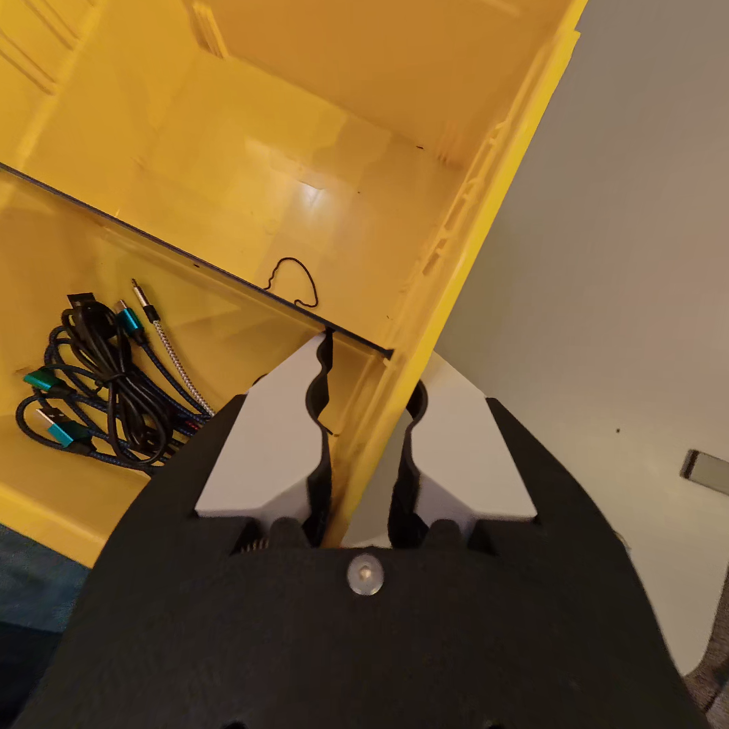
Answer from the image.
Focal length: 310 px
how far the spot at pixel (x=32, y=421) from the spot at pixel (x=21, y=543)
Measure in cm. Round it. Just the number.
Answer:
16
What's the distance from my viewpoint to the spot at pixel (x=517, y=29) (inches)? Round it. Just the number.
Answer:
5
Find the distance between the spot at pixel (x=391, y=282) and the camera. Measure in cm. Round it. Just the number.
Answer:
19
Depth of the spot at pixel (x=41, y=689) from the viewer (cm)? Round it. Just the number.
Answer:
4
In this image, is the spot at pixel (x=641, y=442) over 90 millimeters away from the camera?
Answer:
Yes
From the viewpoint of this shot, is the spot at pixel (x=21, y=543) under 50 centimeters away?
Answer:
Yes
